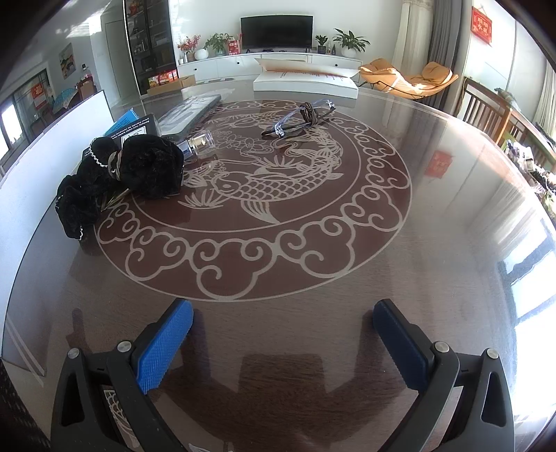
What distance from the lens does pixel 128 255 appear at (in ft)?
0.432

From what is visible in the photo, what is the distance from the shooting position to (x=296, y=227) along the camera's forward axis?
0.476 ft

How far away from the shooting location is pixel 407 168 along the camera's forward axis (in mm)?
194

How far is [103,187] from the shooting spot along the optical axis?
0.134 m

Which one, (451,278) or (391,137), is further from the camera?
(391,137)

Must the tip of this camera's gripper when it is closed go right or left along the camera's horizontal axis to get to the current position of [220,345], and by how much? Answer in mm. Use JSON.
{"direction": "left", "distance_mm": 33}

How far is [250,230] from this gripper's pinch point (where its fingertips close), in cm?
5.0

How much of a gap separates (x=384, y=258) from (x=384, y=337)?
57 mm

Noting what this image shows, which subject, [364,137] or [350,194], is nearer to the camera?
[350,194]

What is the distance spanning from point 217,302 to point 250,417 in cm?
6.7

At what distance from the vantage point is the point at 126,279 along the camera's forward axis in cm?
12.0

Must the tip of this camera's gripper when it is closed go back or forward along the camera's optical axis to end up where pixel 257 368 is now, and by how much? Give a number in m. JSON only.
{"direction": "back", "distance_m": 0.035}

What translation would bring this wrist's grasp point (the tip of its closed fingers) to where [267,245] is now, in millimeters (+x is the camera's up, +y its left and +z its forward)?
(32, 10, 8)

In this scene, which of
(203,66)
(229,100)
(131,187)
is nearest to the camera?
(131,187)

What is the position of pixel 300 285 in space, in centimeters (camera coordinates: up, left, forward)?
(-2.7, -1.1, 12.1)

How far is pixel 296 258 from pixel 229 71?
2.991 metres

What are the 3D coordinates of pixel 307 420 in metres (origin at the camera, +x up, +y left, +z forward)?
(-0.090, -0.013, 0.077)

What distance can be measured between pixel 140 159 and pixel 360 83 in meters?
2.785

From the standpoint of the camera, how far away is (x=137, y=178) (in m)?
0.141

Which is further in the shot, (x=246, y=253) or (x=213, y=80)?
(x=213, y=80)

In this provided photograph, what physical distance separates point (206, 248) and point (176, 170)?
2.96 inches

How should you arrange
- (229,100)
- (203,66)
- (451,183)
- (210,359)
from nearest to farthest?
(210,359) → (451,183) → (229,100) → (203,66)

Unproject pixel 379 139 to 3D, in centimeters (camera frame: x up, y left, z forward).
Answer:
(12.5, -12.3, 22.9)

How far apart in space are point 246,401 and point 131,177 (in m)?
0.178

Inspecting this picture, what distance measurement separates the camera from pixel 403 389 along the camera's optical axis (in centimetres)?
8.2

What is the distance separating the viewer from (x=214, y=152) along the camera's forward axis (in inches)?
8.05

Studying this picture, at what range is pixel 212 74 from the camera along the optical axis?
6.944 feet
